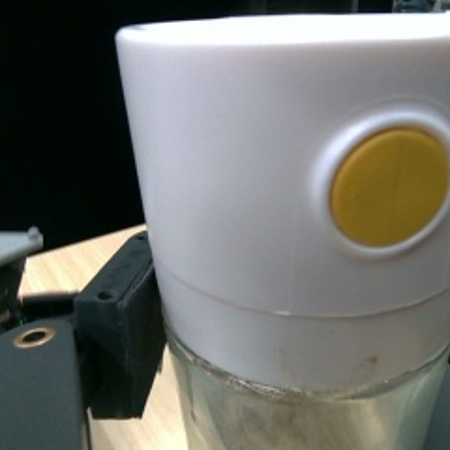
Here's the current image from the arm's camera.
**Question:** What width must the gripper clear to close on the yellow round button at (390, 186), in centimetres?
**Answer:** around 1.7 cm

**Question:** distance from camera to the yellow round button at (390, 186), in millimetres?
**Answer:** around 53 mm

